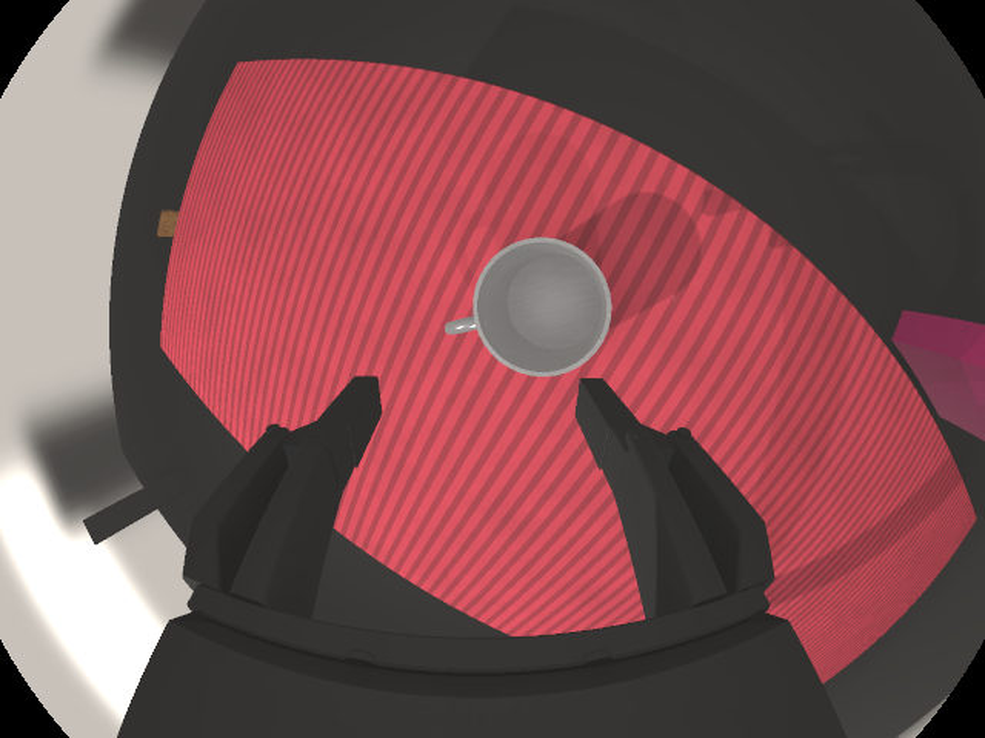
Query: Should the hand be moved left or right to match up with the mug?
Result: right
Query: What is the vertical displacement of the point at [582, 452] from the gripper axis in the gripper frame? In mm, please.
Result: 139 mm down
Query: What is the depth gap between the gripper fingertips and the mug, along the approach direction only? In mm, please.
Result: about 178 mm
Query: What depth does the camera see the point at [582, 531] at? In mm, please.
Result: about 343 mm
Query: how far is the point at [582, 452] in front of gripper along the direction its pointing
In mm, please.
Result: about 144 mm
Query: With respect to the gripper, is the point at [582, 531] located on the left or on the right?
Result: right
